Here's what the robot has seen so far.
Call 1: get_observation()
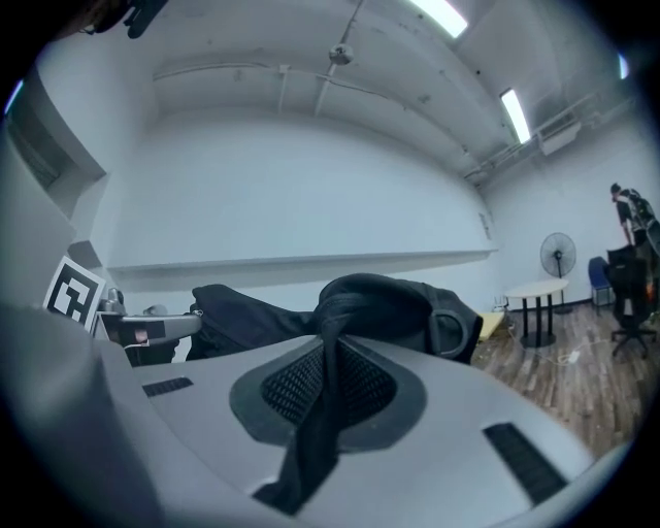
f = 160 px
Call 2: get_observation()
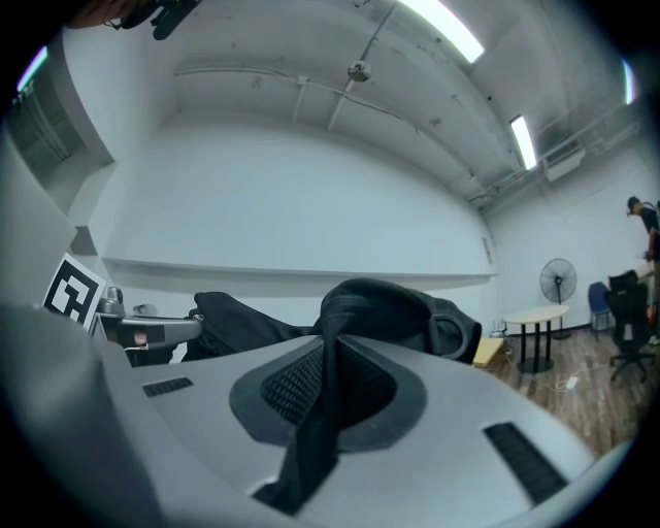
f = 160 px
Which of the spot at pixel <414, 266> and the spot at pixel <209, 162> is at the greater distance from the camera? That would be the spot at pixel <414, 266>.
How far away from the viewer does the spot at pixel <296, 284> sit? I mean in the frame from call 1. 101.2 cm, roughly.
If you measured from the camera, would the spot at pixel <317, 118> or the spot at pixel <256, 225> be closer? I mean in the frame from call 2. It looks like the spot at pixel <256, 225> is nearer.
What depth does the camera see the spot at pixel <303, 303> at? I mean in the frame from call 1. The camera is 99.7 cm from the spot at pixel <303, 303>.
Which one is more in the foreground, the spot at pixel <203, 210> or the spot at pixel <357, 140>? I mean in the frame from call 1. I'd say the spot at pixel <203, 210>.
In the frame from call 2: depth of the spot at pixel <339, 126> Estimated at 139.4 cm.
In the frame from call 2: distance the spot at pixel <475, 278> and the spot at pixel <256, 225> Approximately 302.2 cm.
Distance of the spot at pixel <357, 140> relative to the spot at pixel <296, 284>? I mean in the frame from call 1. My estimate is 157.1 cm.
